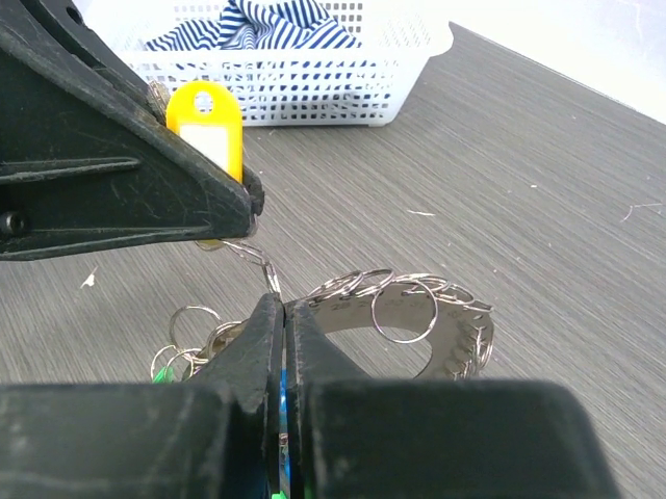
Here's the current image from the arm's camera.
Looking through the camera, pixel x=469, y=182 is about 45.4 cm away.
The camera is separated from pixel x=385, y=317 by 17.9 cm.
Between pixel x=25, y=352 and pixel x=181, y=216, the one more in the foreground is pixel x=181, y=216.
The depth of pixel x=582, y=146 is 50.4 cm.
distance from pixel x=583, y=175 to pixel x=593, y=218 is roughly 6.3 cm
Along the camera's viewing axis, pixel x=593, y=218 is 43.2 cm out.
From the lens, pixel x=583, y=175 is about 47.3 cm away.
